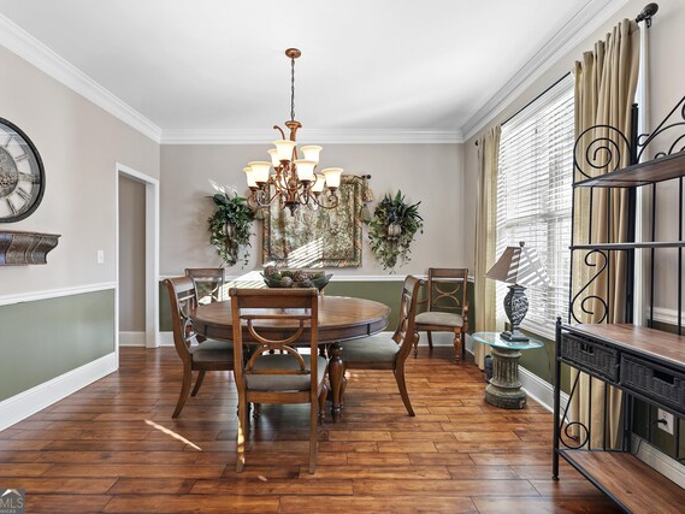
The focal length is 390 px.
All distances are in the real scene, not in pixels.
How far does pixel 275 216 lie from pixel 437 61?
2517 mm

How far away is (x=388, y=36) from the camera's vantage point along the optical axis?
2.70m

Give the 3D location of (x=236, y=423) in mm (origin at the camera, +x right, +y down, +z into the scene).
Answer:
(-717, 1122, 2611)

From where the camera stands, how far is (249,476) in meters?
2.01

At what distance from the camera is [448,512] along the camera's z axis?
5.80 ft

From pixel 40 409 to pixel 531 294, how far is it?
3.89 metres

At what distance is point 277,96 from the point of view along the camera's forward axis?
370 cm

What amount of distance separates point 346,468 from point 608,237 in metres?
1.88

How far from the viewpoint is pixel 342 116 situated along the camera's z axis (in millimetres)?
4247

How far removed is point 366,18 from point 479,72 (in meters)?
1.27

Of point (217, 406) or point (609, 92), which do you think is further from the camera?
point (217, 406)

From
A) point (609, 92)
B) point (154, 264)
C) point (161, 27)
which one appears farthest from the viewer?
point (154, 264)

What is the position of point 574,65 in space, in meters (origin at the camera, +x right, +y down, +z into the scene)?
(1.48, -1.22, 2.52)

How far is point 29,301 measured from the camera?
2.71 m

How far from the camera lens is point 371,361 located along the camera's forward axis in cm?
264

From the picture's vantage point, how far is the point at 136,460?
214 cm

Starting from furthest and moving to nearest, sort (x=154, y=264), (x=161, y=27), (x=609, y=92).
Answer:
(x=154, y=264) > (x=161, y=27) > (x=609, y=92)

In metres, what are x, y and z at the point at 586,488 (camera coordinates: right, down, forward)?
(1.21, 1.15, 1.96)

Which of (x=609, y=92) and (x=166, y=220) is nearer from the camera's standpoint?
(x=609, y=92)

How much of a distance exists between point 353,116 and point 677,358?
3589mm

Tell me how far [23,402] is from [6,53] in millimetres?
2370

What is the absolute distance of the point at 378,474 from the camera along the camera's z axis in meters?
2.03

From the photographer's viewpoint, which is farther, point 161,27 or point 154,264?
point 154,264
